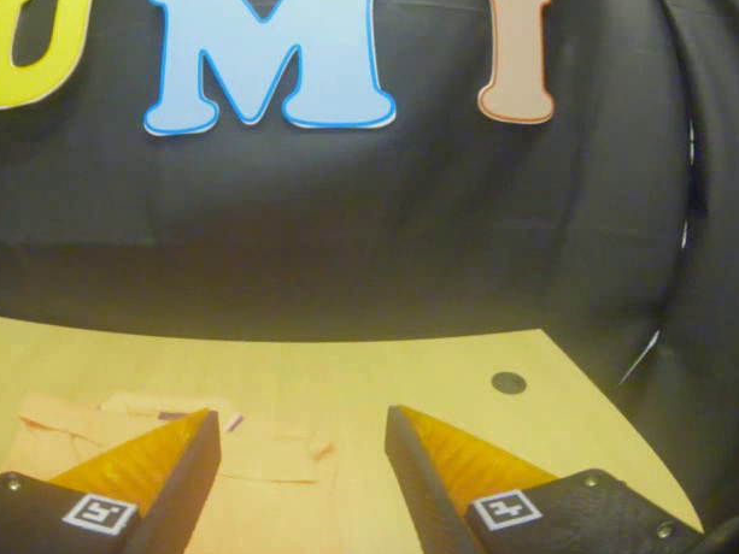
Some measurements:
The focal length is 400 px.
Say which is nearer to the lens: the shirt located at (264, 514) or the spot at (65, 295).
shirt located at (264, 514)
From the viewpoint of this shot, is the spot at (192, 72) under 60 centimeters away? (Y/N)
Y
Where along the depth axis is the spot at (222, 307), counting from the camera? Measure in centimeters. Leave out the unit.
53.9
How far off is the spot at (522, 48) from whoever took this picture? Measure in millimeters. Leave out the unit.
436
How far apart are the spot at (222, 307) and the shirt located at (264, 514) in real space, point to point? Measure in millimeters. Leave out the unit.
352
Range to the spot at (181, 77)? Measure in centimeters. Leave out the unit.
39.9
